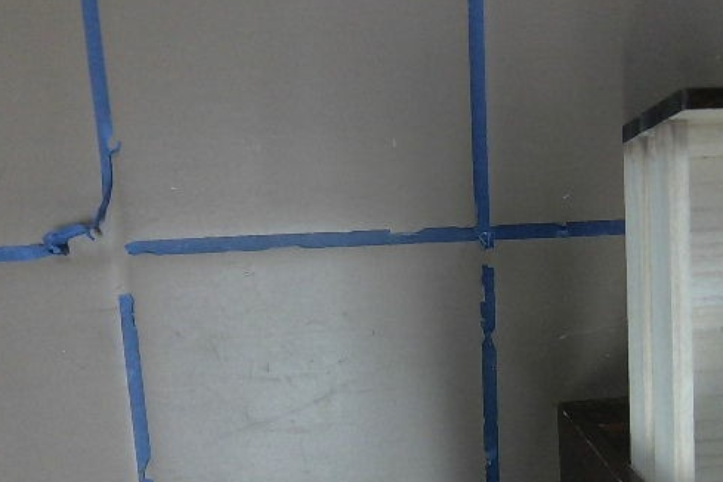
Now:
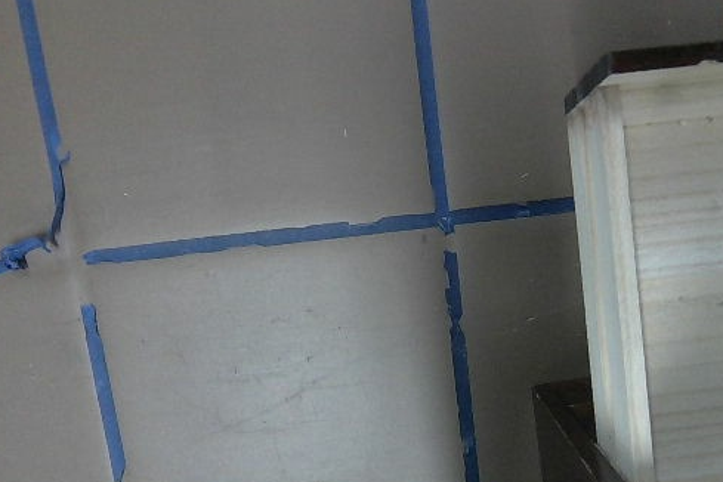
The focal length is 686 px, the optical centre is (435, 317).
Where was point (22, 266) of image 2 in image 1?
[64, 252]
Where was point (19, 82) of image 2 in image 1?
[76, 69]
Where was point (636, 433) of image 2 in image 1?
[680, 458]
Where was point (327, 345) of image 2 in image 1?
[360, 349]
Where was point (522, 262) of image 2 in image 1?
[557, 281]
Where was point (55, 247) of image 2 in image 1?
[99, 235]
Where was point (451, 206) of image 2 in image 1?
[492, 221]
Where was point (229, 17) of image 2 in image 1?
[290, 21]
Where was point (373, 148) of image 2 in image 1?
[420, 160]
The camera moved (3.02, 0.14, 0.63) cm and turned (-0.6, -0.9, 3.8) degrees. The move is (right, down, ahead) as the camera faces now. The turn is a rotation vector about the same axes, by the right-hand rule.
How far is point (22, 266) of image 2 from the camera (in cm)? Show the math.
Same point in image 1: (64, 252)
Lens distortion: small
With the camera's turn undone = (64, 252) rotated by (0.6, 0.9, -3.8) degrees = (74, 270)
Shift in x = 74 − 22 = 52 px
Pixels from centre = 74 − 435 = -361 px
Depth = (focal length × move right − pixels from centre × move ahead) ÷ shift = (686 × 3.02 − (-361) × 0.63) ÷ 52 = (2071.72 − (-227.43)) ÷ 52 = 2299.15 ÷ 52 = 44.2 cm
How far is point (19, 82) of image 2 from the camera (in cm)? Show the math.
Same point in image 1: (76, 69)
Lens distortion: small
With the camera's turn undone = (76, 69) rotated by (0.6, 0.9, -3.8) degrees = (73, 87)
Shift in x = 73 − 19 = 54 px
Pixels from centre = 73 − 435 = -362 px
Depth = (focal length × move right − pixels from centre × move ahead) ÷ shift = (686 × 3.02 − (-362) × 0.63) ÷ 54 = (2071.72 − (-228.06)) ÷ 54 = 2299.78 ÷ 54 = 42.6 cm
